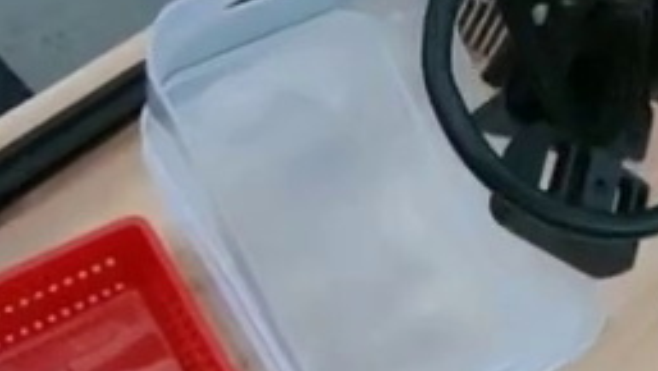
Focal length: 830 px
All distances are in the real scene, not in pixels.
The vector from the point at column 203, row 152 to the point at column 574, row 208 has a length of 28.2 centimeters.
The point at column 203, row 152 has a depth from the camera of 49.5 centimeters.
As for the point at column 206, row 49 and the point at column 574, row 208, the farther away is the point at column 206, row 49.
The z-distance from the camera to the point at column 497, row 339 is 47.1 centimeters.
